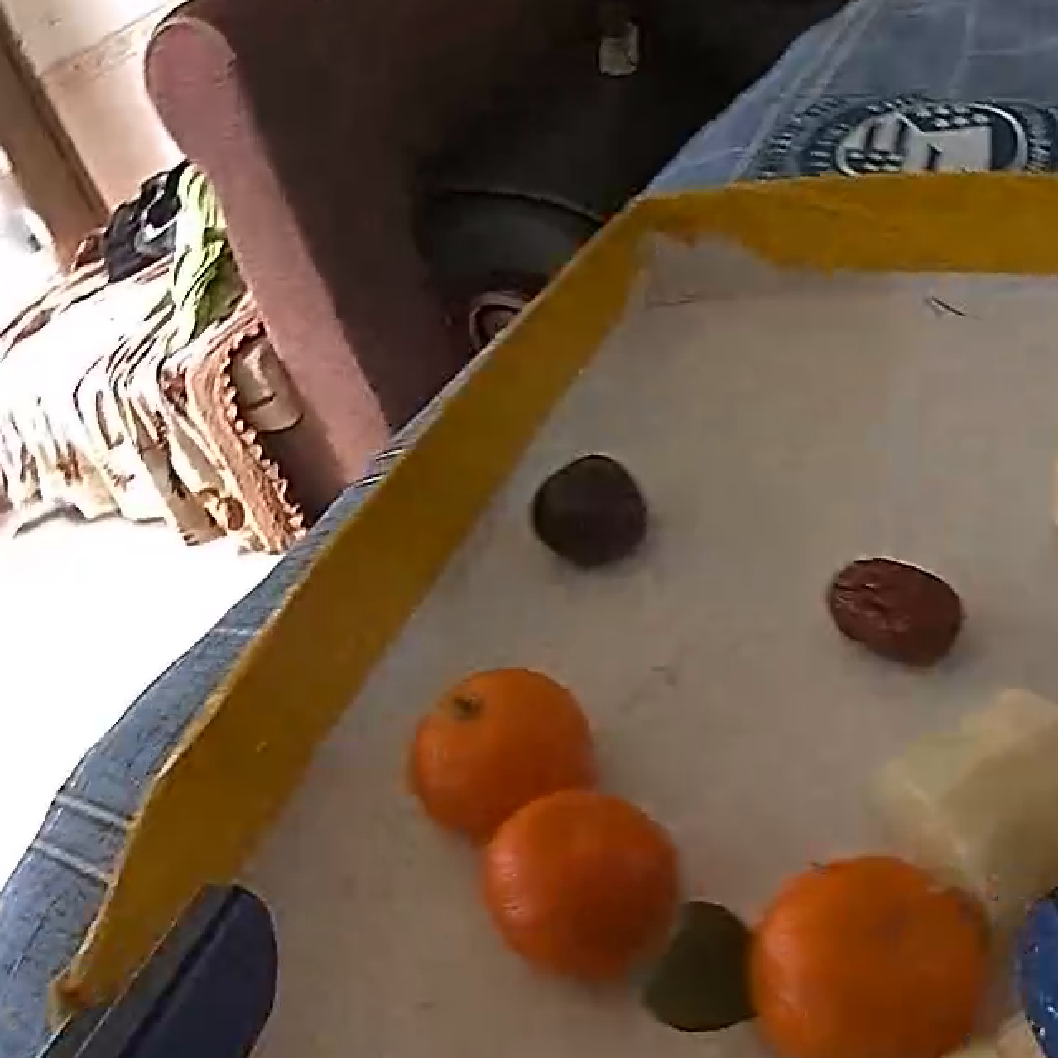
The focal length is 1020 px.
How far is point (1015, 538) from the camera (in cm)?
23.2
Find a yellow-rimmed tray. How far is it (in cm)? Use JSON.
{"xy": [971, 206], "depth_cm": 29.9}
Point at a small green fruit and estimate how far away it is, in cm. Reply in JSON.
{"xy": [701, 967], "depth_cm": 15.8}
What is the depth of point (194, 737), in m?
0.200
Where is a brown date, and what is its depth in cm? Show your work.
Position in the image: (896, 611)
Opposite edges: (831, 579), (957, 641)
Apparent span = √((957 - 831)² + (641 - 579)²) = 140 px
Actual span ≈ 3.1 cm
Distance = focal length × actual span / apparent span = 1020 × 3.1 / 140 = 22.6 cm
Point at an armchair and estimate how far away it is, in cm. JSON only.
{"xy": [391, 128], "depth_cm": 127.8}
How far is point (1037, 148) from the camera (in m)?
0.379
